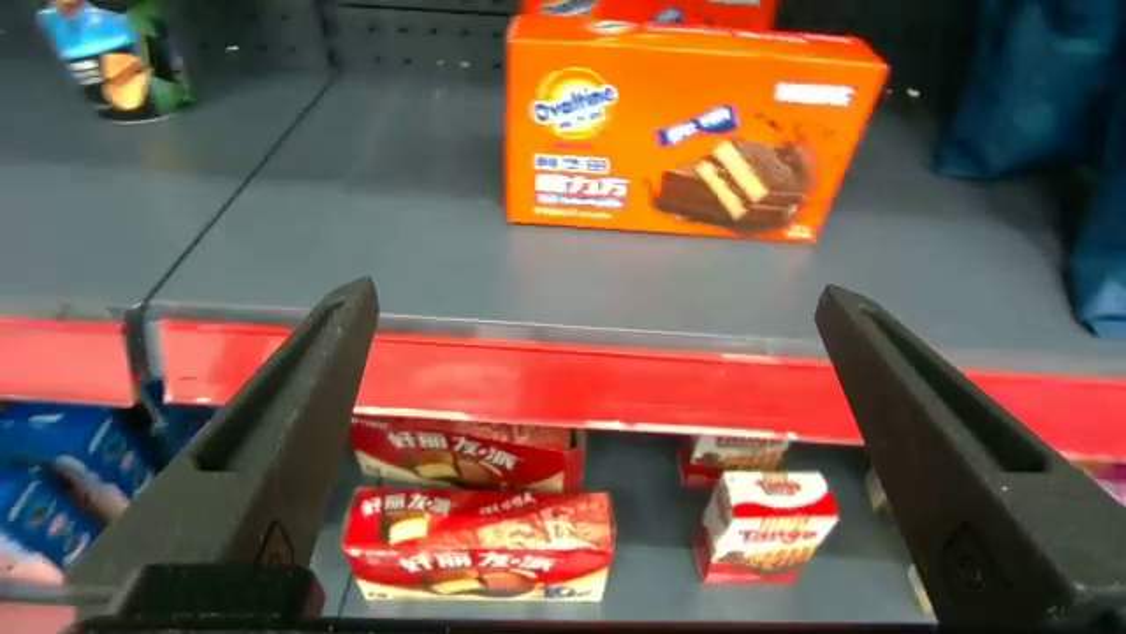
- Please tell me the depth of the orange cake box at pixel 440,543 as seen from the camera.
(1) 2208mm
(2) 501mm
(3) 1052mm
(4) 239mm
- (2) 501mm
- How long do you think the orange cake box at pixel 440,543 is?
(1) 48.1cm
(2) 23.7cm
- (2) 23.7cm
